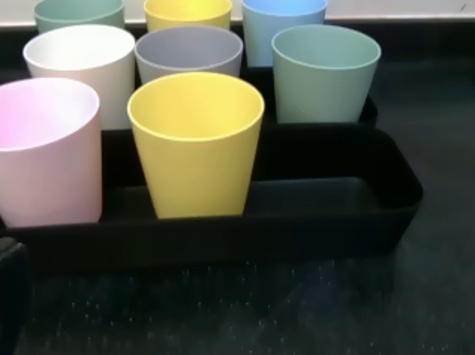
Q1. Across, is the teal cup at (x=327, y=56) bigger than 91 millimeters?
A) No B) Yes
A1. A)

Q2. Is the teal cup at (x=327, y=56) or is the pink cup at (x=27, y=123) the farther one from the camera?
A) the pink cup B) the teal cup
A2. B)

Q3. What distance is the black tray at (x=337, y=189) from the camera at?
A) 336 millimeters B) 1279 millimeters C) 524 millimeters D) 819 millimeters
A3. A)

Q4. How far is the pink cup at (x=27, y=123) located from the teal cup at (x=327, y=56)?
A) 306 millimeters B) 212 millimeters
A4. B)

